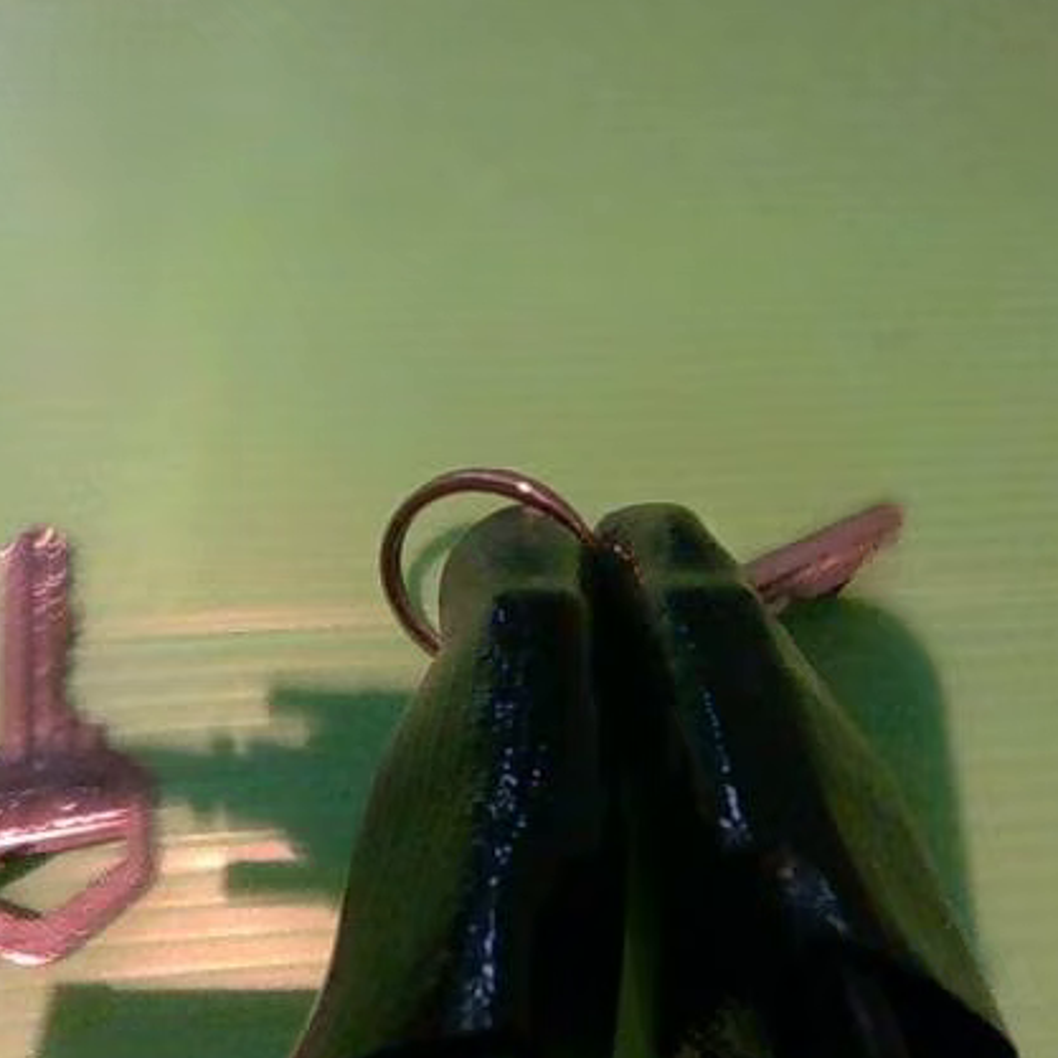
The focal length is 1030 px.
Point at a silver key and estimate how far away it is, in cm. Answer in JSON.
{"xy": [52, 792], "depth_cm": 9.3}
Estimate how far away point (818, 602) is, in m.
0.115
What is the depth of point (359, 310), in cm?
12.0
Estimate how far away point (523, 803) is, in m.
0.060
